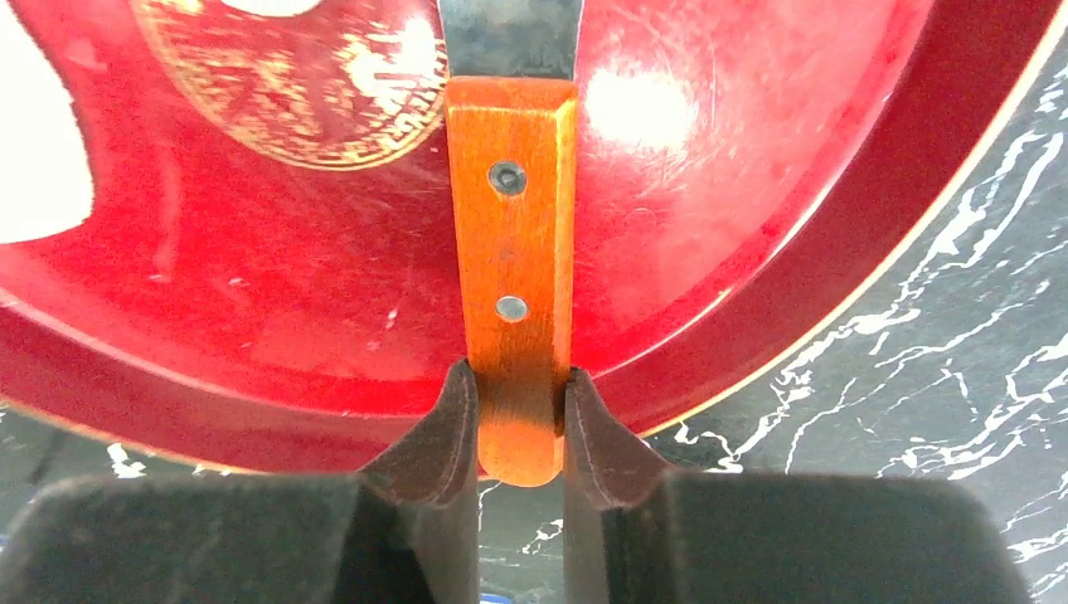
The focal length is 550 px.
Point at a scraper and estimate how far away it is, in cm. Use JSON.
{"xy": [510, 214], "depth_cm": 10.5}
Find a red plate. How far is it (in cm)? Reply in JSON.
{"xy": [806, 302], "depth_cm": 15.4}
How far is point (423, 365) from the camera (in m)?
0.190
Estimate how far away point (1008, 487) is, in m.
0.268
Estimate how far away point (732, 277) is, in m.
0.169
